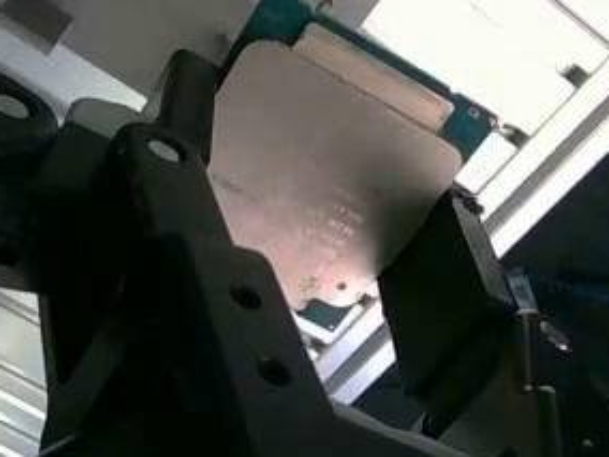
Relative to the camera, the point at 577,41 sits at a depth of 0.395 meters.
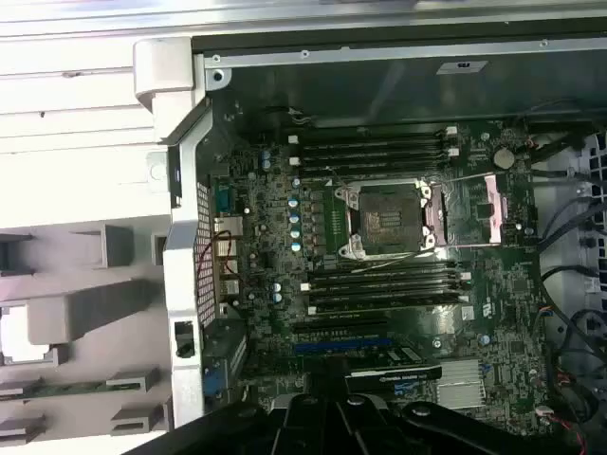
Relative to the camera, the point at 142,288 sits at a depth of 0.359 meters.
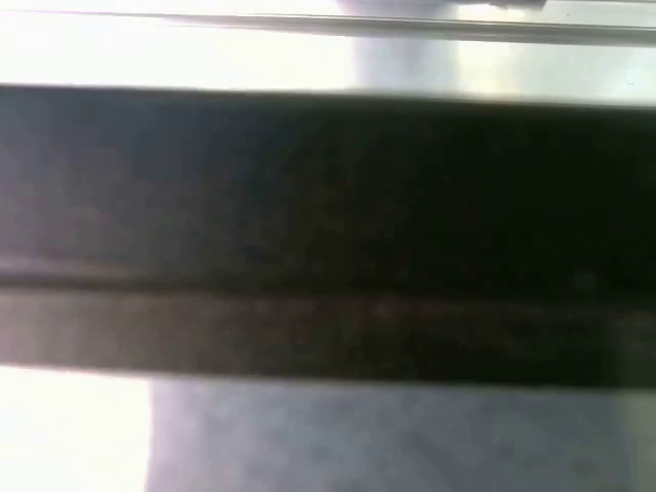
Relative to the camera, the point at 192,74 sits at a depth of 0.199 meters.
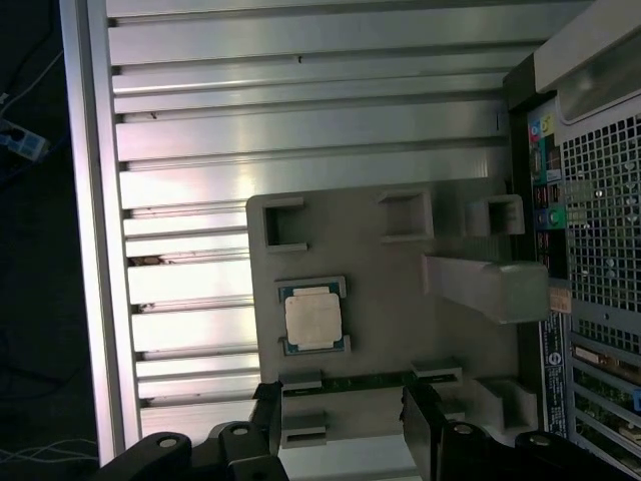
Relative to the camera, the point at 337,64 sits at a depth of 0.330 meters.
